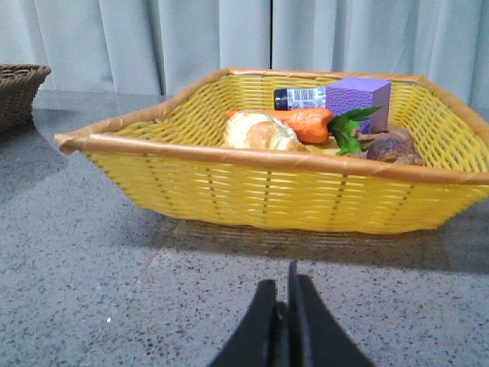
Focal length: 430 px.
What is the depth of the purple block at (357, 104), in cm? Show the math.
Actual size ≈ 7.8 cm
Endpoints: (326, 102), (389, 107)
Size in pixels = √((389 − 326)² + (107 − 102)²) = 63 px
Distance from the camera = focal length × actual size / size in pixels = 430 × 7.8 / 63 = 53.2 cm
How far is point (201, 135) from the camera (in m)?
0.47
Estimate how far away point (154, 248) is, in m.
0.31
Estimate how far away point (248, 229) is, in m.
0.34
